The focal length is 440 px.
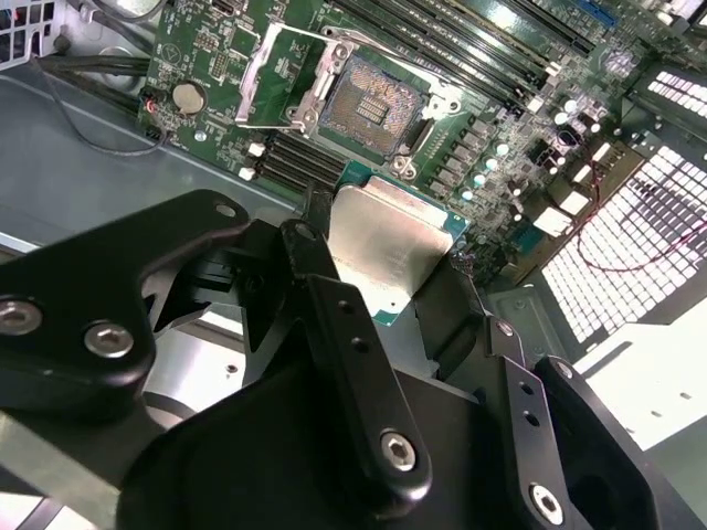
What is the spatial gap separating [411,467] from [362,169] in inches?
4.18

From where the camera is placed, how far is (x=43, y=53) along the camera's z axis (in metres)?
0.281

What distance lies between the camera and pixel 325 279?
0.309 feet

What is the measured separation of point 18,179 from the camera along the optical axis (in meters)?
0.222

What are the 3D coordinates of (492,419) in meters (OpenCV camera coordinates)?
(0.028, 0.032, 0.088)

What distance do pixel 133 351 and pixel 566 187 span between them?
0.312 meters

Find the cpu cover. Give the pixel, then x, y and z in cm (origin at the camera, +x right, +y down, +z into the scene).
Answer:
[318,85], at (-2.2, -11.5, 28.3)

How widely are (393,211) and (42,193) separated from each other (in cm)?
19.0

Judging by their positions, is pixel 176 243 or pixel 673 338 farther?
pixel 673 338

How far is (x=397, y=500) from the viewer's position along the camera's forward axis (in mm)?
58

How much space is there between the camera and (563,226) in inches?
12.28

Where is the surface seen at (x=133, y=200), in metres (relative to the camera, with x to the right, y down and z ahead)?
(-0.128, -0.037, 0.254)

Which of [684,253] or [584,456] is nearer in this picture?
[584,456]

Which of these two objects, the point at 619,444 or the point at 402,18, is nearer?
the point at 619,444

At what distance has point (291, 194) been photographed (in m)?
0.335

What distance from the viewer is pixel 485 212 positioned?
34.1 centimetres

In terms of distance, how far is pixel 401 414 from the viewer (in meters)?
0.069

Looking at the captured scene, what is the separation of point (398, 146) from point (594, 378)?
0.632 feet
